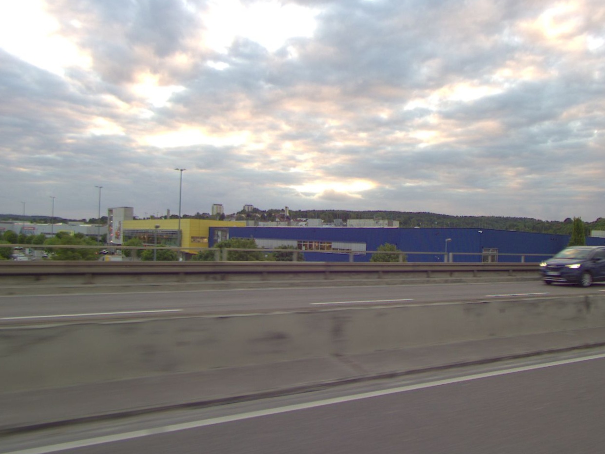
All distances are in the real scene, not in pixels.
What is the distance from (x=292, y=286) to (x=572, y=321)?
887cm

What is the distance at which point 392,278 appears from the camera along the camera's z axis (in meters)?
18.1

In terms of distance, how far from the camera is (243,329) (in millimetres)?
5456

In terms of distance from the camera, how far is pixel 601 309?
29.1ft

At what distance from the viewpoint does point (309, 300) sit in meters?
11.8

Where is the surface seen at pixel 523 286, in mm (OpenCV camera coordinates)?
(8288, 2142, 17463)

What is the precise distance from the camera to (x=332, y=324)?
6062 mm

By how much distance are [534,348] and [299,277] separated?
10.1 metres

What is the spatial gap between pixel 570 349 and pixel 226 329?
5.36 m

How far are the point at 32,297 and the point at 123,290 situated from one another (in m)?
2.25

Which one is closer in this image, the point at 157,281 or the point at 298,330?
the point at 298,330

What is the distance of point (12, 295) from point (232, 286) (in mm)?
5572

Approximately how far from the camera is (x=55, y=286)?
40.9 ft

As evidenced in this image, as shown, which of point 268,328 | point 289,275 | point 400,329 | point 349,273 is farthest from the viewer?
point 349,273

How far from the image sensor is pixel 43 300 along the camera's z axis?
10.9 metres

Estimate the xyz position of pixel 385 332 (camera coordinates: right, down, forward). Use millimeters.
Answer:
(1135, 1372, 6395)

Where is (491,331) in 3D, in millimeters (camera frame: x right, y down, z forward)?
(2992, 1581, 7380)

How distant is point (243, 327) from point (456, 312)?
3.40 meters

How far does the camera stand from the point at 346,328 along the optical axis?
6.17 m

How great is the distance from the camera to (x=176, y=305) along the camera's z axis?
34.1 feet

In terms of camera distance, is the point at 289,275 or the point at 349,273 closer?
the point at 289,275

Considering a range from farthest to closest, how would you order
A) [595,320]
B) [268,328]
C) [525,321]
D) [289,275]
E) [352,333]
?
[289,275] → [595,320] → [525,321] → [352,333] → [268,328]
